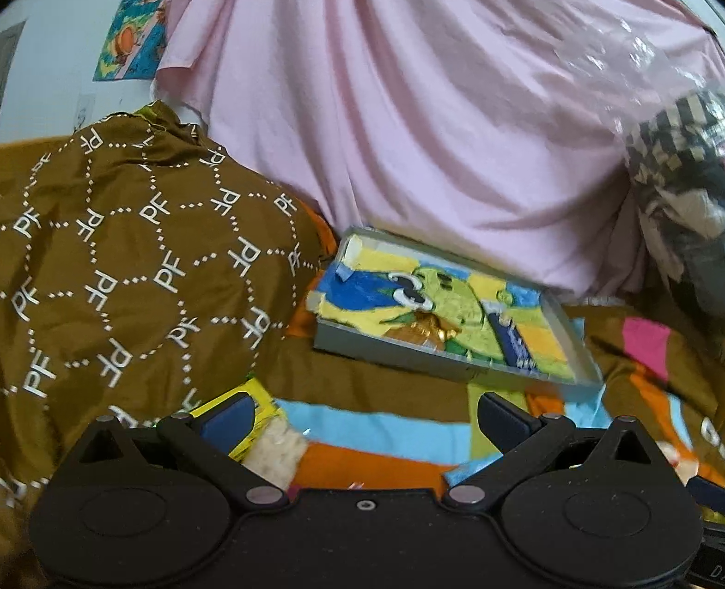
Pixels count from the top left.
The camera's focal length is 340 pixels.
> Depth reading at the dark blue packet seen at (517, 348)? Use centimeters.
In camera coordinates, the dark blue packet seen at (517, 348) has a depth of 39.5 cm.
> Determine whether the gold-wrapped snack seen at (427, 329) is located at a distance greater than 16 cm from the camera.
Yes.
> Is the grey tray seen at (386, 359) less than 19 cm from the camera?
No.
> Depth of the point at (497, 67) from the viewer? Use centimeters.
The point at (497, 67) is at a depth of 43.7 cm.
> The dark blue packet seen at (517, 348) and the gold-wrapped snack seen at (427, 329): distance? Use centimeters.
distance from the dark blue packet seen at (517, 348) to the gold-wrapped snack seen at (427, 329) is roughly 12.4 cm
